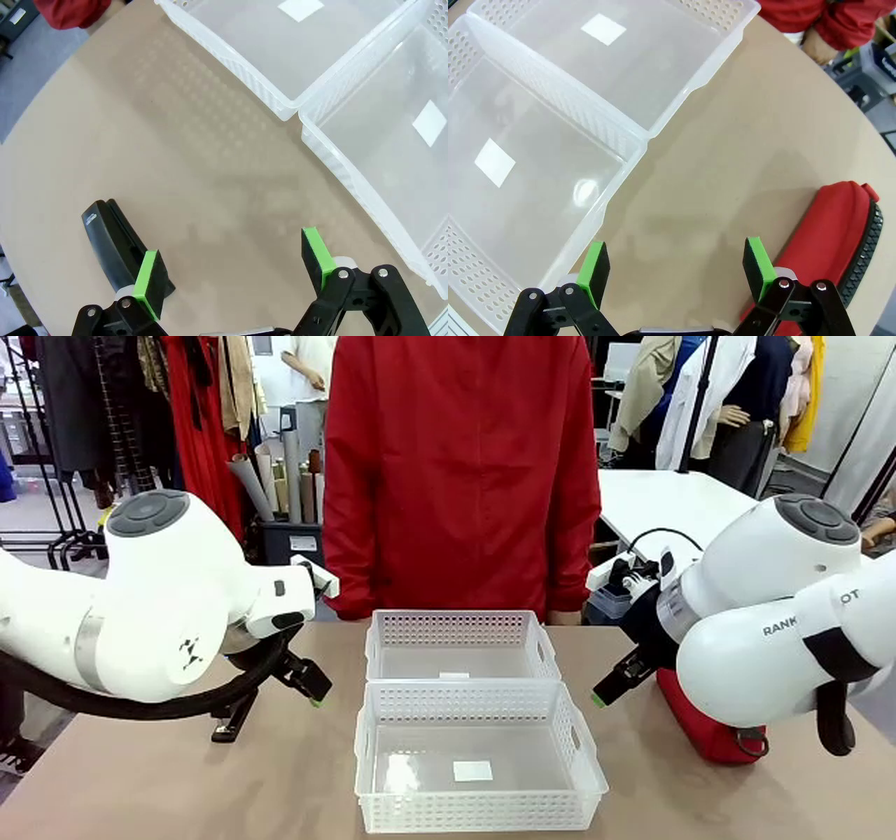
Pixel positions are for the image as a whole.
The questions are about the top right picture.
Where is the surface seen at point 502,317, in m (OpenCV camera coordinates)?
(-0.153, 0.131, 0.161)

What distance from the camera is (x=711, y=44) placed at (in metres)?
0.298

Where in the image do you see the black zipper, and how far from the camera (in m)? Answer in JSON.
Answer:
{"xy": [866, 249], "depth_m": 0.181}

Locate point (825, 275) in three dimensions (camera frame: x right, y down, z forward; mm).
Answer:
(145, 99, 197)

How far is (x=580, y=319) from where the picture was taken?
0.259 feet

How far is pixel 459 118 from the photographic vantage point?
0.760ft

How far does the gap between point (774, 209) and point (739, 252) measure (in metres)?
0.066

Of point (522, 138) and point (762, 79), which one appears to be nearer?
point (522, 138)

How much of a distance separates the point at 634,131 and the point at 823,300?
16.5cm

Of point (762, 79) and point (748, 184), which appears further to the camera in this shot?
point (762, 79)

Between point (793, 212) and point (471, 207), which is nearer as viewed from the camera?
point (471, 207)

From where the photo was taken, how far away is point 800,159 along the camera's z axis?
295 mm

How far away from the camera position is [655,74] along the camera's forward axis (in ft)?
0.914

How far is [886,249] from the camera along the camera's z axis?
30.5 cm

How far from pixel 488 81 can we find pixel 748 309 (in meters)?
0.421

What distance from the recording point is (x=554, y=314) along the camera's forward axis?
0.086 m

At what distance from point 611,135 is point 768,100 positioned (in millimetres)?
202

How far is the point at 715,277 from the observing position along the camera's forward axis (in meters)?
0.257
